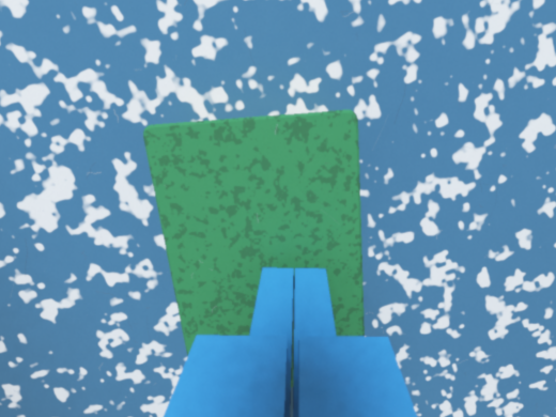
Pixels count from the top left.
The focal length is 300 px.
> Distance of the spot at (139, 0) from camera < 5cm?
nope
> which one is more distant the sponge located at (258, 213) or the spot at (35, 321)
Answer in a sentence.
Ranking the sponge located at (258, 213) and the spot at (35, 321) by depth, the farther comes out as the spot at (35, 321).
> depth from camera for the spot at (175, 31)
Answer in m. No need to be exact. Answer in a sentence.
The spot at (175, 31) has a depth from the camera of 0.11m.
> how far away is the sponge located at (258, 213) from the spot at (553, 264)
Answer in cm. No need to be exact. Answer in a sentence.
The Euclidean distance from the spot at (553, 264) to the sponge located at (258, 213) measures 15cm.
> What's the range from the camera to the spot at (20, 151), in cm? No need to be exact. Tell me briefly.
The depth of the spot at (20, 151) is 13cm.
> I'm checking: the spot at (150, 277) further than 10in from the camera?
nope
